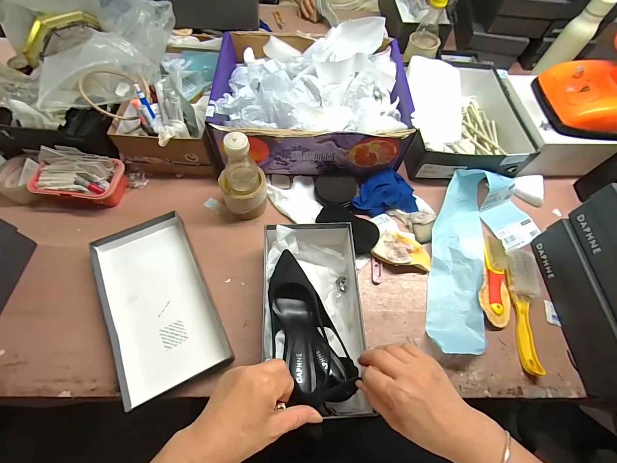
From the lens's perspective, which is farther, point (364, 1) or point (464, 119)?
point (364, 1)

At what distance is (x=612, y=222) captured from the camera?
1.520ft

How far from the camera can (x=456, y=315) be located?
1.779ft

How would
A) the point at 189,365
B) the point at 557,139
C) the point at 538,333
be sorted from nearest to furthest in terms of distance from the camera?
the point at 189,365, the point at 538,333, the point at 557,139

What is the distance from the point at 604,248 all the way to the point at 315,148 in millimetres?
514

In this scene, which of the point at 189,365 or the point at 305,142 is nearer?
the point at 189,365

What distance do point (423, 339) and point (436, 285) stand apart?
0.360 feet

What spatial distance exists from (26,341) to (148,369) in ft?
0.757

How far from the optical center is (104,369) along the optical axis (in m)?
0.479

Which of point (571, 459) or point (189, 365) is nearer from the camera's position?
point (189, 365)

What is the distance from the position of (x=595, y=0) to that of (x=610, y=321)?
71.0cm

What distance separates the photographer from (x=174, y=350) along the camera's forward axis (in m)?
0.489

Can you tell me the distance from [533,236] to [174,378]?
73.3 cm

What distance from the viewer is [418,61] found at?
72.0 centimetres

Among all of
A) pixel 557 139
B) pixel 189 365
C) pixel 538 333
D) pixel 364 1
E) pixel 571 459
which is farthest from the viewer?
pixel 364 1

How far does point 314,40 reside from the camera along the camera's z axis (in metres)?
0.676

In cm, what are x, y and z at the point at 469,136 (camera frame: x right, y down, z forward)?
(39.7, -23.4, 72.2)

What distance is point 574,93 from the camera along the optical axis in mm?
594

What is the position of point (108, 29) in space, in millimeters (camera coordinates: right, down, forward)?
(-430, -434, 627)

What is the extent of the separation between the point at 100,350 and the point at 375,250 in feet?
1.680

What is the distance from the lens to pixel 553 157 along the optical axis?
2.145ft

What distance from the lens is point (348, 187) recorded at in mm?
630

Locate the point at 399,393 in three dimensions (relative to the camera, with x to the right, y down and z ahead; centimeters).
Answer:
(9.1, 16.2, 29.1)
